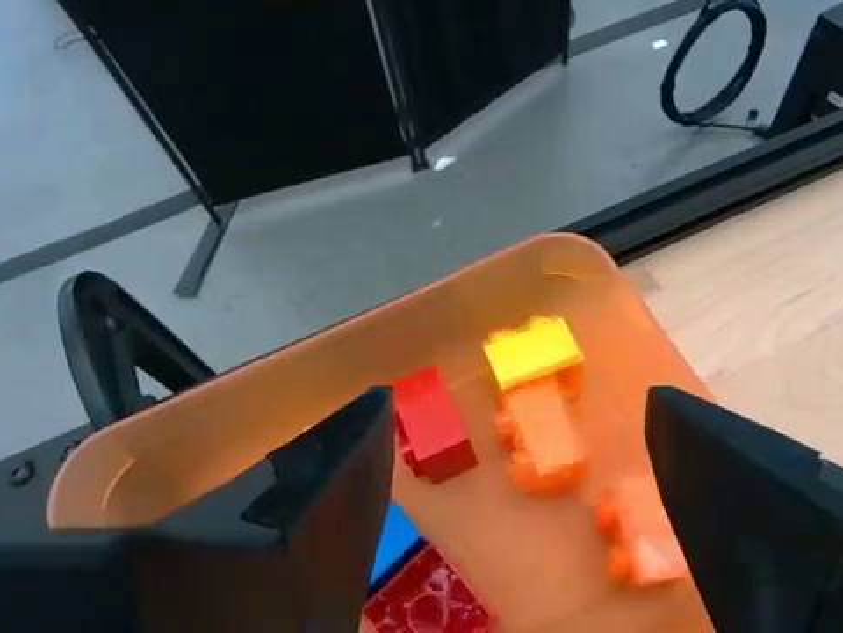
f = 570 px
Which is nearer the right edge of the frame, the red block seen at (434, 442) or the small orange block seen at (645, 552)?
The small orange block.
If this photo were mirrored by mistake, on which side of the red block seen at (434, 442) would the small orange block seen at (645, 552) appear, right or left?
Left.
